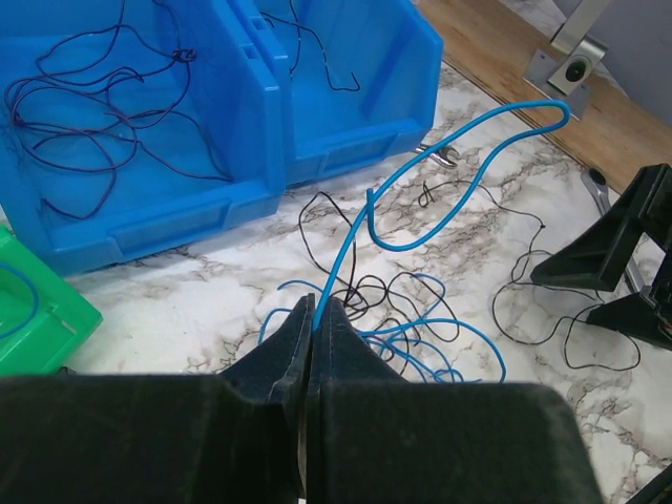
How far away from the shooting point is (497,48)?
22.30 inches

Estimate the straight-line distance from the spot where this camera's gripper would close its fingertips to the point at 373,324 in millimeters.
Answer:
179

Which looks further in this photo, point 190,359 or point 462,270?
point 462,270

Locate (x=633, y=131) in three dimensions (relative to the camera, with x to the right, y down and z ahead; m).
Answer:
(0.434, -0.184, 0.598)

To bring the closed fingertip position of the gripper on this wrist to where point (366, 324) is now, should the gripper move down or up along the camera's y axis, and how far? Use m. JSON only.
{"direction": "down", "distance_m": 0.034}

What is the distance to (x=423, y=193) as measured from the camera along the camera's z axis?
0.406 m

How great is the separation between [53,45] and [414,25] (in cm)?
29.2

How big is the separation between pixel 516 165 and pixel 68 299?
45.9cm

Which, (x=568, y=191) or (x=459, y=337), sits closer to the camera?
(x=459, y=337)

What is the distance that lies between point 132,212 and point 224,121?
106mm

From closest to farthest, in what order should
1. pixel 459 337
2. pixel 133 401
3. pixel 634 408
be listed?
1. pixel 133 401
2. pixel 459 337
3. pixel 634 408

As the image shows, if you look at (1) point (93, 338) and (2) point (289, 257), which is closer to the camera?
(1) point (93, 338)

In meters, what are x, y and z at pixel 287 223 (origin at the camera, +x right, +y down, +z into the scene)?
(-0.042, -0.028, 0.336)

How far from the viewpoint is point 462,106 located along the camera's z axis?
0.497 meters

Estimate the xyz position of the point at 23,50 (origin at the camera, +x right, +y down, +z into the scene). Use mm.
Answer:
(-247, -162, 319)

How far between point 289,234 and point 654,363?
0.389 meters

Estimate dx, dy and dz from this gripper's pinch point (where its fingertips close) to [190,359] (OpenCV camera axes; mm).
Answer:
(-89, 47, 115)

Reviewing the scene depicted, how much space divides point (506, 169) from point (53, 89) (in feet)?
1.451

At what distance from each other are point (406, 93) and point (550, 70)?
0.352 m

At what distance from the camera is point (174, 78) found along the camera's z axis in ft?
1.154

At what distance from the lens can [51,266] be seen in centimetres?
22.0

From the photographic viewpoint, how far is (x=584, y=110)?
1.861 ft

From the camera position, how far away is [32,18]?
0.317m

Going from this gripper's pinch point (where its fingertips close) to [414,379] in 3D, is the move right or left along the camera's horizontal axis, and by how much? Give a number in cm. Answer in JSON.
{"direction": "right", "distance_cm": 6.4}

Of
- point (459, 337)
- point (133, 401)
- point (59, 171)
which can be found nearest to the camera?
point (133, 401)

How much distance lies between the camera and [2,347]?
19.5 cm

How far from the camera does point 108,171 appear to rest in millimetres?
299
